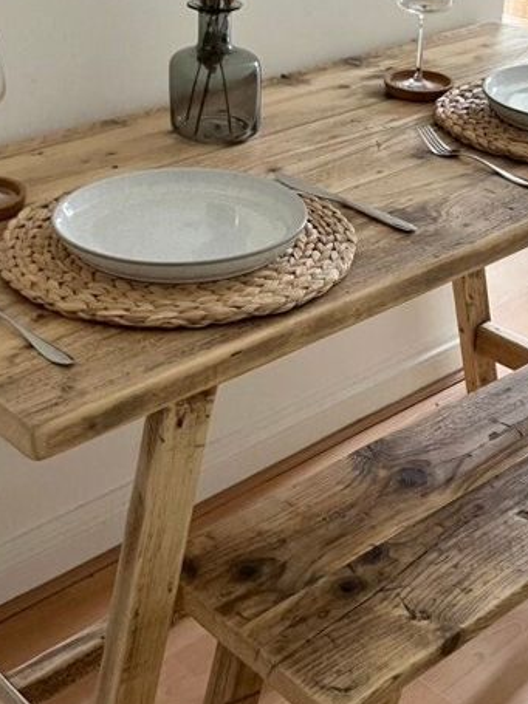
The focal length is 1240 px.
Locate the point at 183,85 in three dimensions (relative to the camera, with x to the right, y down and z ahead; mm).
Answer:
(-100, -333, 1567)

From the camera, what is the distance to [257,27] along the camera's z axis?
1.85 meters

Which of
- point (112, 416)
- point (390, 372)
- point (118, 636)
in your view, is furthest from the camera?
point (390, 372)

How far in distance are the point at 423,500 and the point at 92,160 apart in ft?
1.91

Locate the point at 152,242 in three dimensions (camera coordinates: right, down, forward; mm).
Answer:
(-113, -112, 1273)

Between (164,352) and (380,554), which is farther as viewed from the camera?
(380,554)

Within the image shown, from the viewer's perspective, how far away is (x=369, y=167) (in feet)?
5.03

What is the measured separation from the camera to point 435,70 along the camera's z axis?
6.15ft

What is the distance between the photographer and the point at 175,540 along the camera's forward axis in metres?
1.26

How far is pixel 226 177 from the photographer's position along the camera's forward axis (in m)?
1.39

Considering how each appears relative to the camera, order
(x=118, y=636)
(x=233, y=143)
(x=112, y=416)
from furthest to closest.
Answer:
(x=233, y=143), (x=118, y=636), (x=112, y=416)

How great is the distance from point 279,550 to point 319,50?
2.92 ft

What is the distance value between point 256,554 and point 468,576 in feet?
0.79

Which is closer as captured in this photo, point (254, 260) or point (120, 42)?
point (254, 260)

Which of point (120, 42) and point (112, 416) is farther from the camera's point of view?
point (120, 42)

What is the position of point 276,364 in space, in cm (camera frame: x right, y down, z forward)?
(2, 2, 212)

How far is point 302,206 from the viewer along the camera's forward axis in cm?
133

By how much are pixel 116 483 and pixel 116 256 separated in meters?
0.82

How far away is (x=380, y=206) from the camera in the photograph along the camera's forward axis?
1.44 meters

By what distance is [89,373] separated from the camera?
110cm

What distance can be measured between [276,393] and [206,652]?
0.50 metres

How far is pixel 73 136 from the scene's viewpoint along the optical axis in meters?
1.62

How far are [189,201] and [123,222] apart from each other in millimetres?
86
